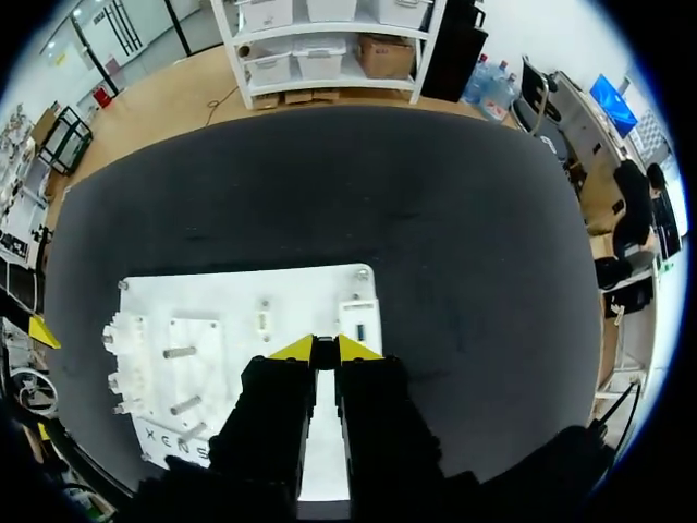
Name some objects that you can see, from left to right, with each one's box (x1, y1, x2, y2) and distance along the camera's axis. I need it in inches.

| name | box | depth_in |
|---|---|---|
| white task board | [103, 264, 382, 501] | 6.8 |
| brown cardboard box | [253, 93, 280, 110] | 44.9 |
| brown cardboard box | [285, 89, 313, 105] | 45.1 |
| brown cardboard box | [313, 88, 340, 101] | 45.2 |

